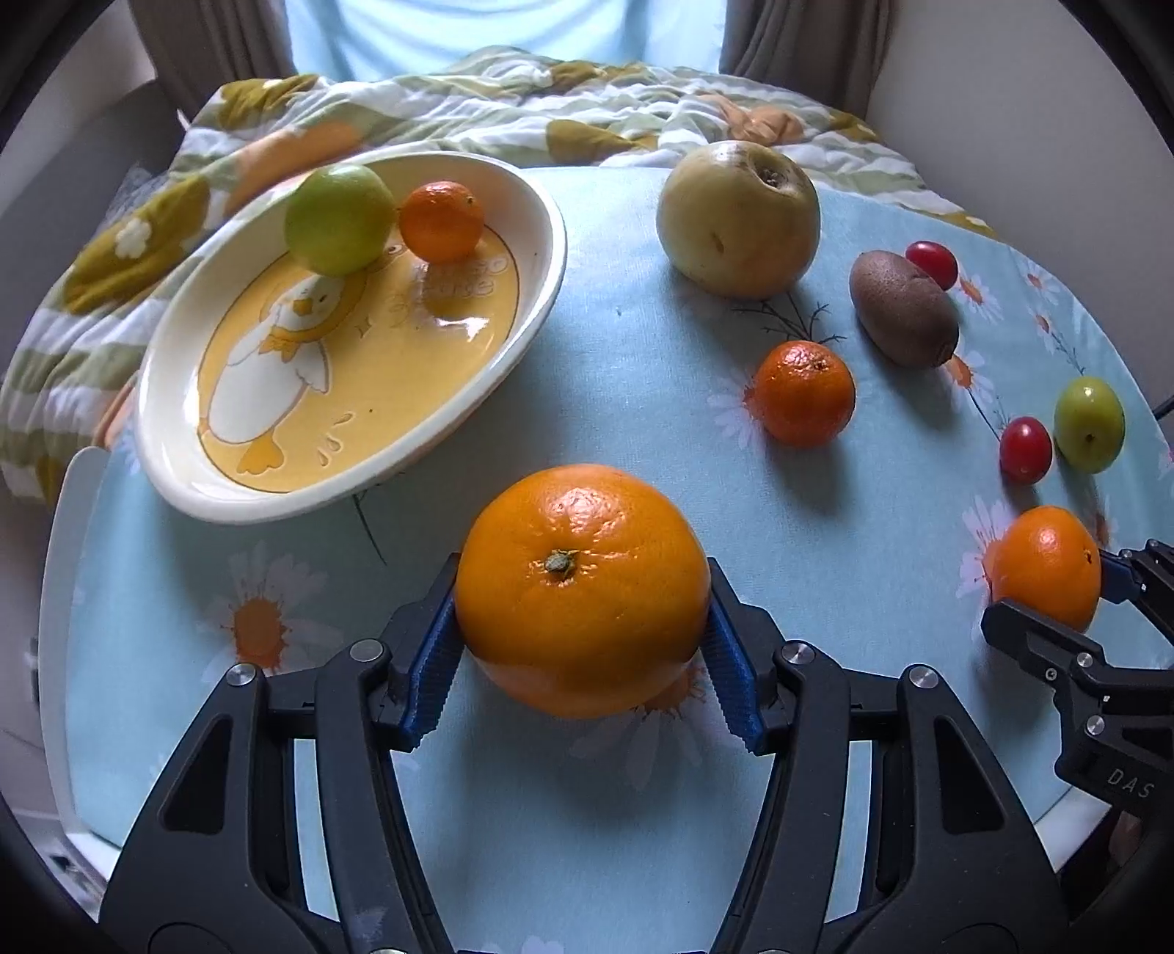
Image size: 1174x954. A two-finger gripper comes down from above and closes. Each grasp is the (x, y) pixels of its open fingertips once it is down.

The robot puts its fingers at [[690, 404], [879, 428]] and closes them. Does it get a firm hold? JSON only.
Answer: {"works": true}

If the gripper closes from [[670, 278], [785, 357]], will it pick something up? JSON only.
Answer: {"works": false, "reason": "finger_hits_object"}

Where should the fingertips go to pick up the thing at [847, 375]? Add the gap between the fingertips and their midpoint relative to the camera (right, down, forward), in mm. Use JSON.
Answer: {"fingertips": [[730, 364], [856, 459]], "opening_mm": 58, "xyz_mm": [74, -13, 148]}

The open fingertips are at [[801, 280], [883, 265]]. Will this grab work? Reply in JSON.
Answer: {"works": false, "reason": "slips"}

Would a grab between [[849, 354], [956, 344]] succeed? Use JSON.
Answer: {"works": true}

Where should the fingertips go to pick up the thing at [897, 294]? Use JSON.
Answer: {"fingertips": [[834, 258], [954, 391]]}

